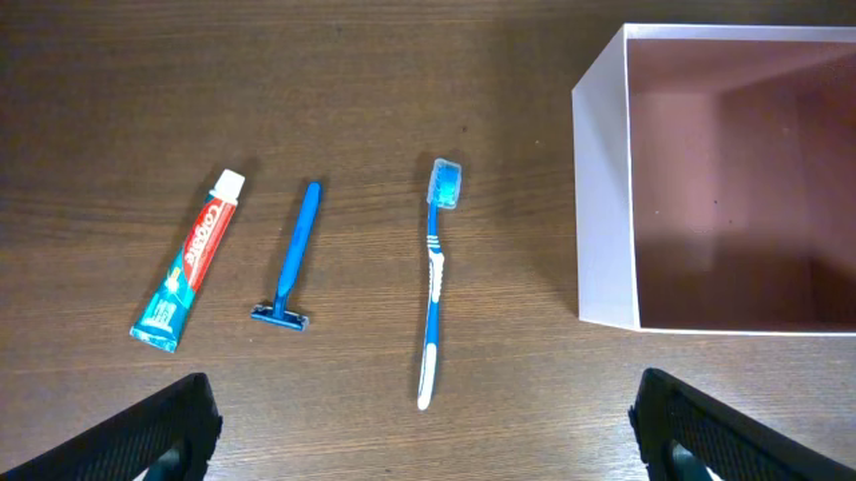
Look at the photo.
[request] Suppose someone pokes the toothpaste tube so it slides left in the picture; does it go away from the centre or toward the centre of the frame?
[reply] away from the centre
[request] From the camera's view, which side of the toothpaste tube, left or right, is farther from the gripper?
[reply] left
